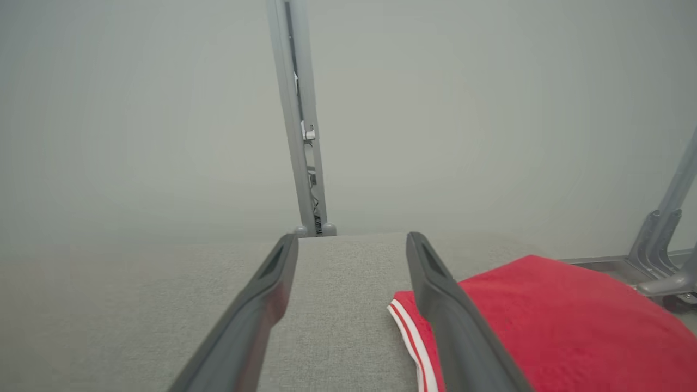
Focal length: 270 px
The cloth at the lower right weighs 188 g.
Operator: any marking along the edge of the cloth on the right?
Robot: Yes, its edge has a white band with thin red striping.
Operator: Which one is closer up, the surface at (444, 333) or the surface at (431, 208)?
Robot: The surface at (444, 333).
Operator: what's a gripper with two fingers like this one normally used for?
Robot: It's used to grasp and move objects by closing its fingers around them.
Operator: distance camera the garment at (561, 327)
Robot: 7.5 inches.
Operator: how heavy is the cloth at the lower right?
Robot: 188 g
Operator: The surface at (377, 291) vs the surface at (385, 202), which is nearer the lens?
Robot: The surface at (377, 291).
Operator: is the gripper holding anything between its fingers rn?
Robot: no, nothing between the fingers
